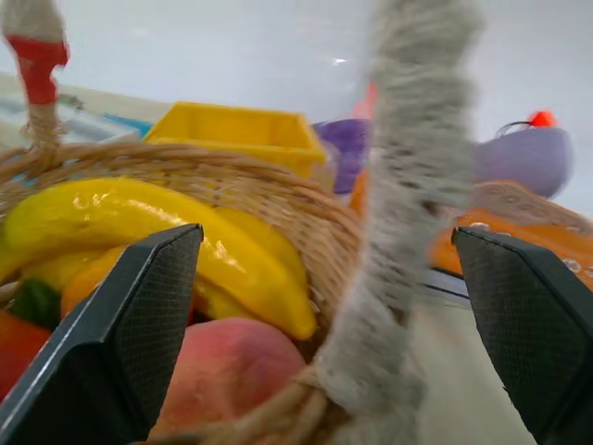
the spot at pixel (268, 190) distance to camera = 235 mm
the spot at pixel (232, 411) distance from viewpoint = 114 mm
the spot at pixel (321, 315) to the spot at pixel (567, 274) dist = 152 mm
